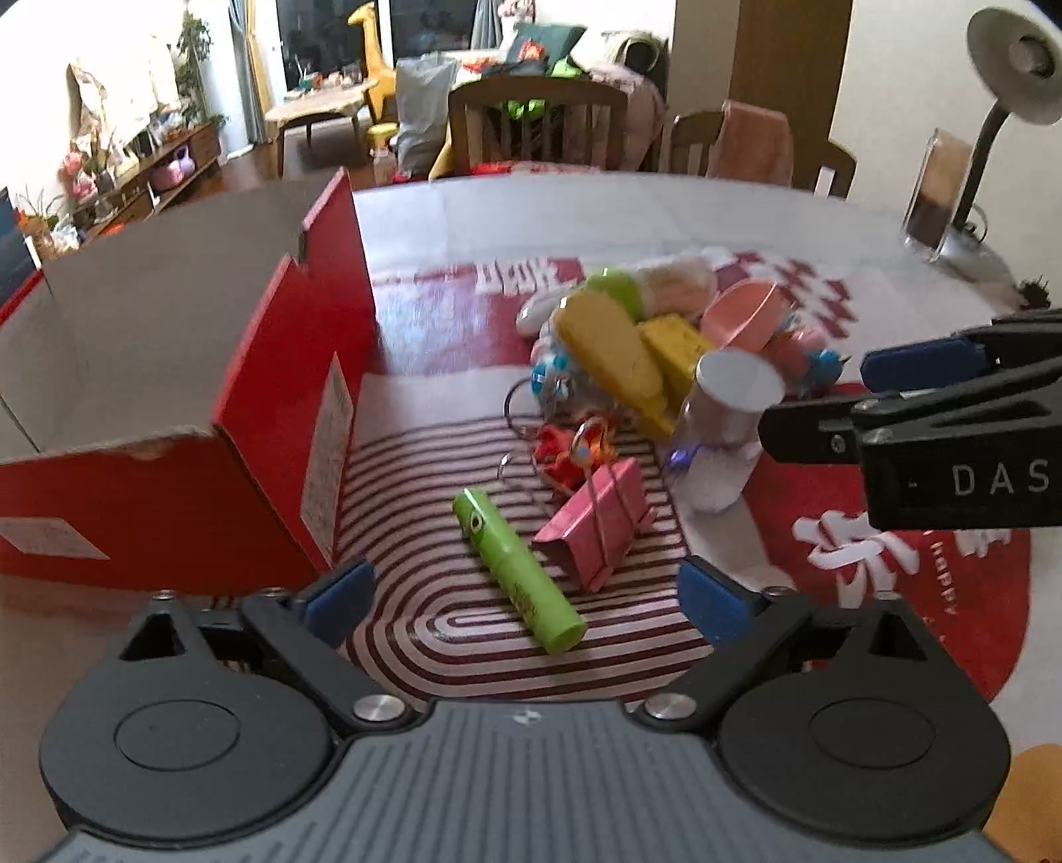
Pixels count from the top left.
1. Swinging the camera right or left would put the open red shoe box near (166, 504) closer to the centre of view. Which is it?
left
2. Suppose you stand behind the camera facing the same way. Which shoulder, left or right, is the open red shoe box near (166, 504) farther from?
right
